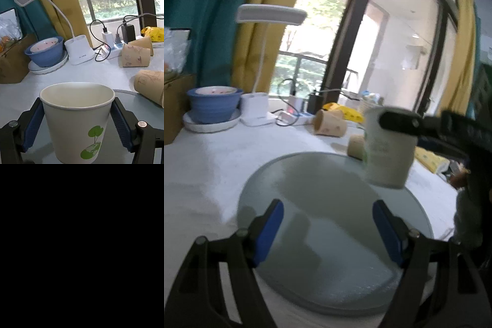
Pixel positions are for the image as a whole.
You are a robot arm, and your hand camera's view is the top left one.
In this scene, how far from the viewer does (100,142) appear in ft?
0.354

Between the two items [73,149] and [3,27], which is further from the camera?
[3,27]

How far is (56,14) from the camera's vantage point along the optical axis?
16.80 inches

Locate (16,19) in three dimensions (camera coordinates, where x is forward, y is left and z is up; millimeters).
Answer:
(462, 305, 281)

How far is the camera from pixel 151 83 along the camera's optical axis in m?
0.215

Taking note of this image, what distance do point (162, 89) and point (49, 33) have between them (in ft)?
1.601

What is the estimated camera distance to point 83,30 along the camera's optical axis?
0.473m

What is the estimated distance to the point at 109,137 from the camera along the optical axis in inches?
8.13

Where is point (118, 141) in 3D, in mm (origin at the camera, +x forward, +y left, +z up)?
(193, -64, -106)

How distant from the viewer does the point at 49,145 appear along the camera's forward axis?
21.7cm

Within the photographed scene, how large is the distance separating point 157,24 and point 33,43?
59.5cm

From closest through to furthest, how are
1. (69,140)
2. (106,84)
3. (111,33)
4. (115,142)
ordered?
(69,140) < (115,142) < (106,84) < (111,33)

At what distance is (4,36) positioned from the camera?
1.446 feet

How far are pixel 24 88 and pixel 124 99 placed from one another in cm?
33.2

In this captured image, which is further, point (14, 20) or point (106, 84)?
point (14, 20)

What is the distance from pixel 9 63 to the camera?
15.51 inches

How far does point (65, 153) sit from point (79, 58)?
40.2 centimetres
